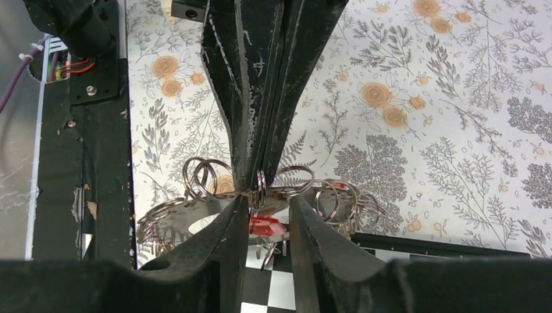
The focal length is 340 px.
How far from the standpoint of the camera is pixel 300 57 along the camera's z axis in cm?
13.0

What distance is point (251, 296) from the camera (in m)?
0.346

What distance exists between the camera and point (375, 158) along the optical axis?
0.424m

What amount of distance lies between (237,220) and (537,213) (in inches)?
16.56

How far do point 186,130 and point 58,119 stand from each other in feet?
0.602

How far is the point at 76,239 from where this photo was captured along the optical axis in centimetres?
39.3

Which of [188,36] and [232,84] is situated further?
[188,36]

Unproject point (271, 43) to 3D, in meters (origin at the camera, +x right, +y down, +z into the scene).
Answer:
(-0.002, -0.042, 0.125)

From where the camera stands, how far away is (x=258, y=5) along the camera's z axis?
0.119 m

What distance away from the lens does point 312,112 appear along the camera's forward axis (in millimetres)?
453

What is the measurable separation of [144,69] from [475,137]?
46.2 cm

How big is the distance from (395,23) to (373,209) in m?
0.292

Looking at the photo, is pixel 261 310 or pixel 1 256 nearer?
pixel 261 310

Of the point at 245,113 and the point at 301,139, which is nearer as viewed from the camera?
the point at 245,113

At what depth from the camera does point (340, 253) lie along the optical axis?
0.275ft

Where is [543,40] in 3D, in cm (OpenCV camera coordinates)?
(38.1, -16.5, 48.5)

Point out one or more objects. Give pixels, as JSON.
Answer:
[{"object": "keyring", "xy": [214, 181]}]

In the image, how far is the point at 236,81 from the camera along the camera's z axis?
0.149 metres
